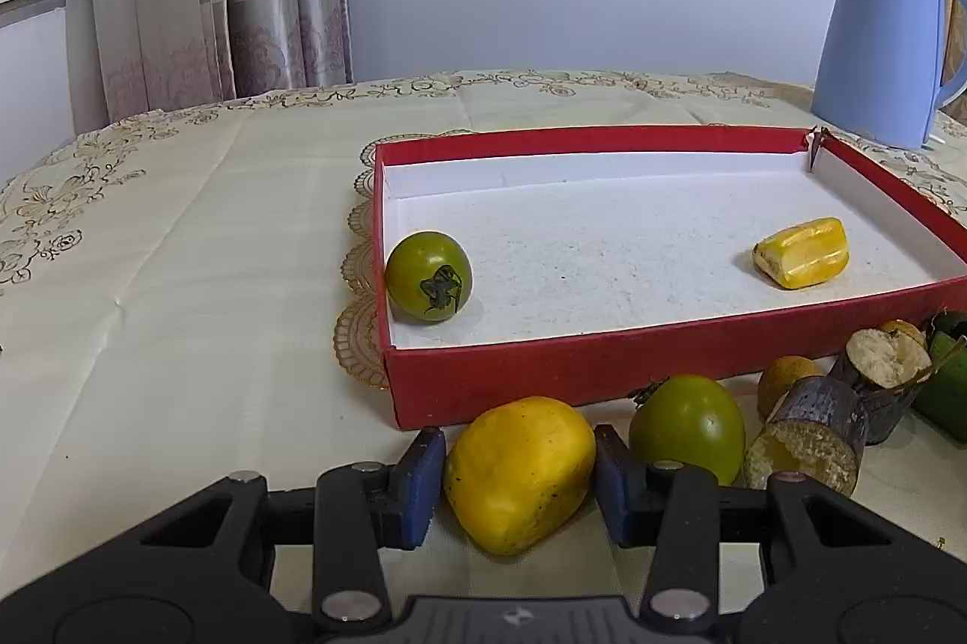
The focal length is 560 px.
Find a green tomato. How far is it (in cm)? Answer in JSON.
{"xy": [428, 273], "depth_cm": 20.5}
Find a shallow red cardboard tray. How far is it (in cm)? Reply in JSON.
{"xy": [448, 384], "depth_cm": 17.0}
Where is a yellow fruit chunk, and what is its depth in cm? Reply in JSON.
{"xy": [810, 253], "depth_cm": 24.8}
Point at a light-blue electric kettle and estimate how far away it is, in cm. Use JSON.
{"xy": [881, 87], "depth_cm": 49.0}
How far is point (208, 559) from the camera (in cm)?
6.3
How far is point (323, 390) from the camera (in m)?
0.193
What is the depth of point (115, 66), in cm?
61.0
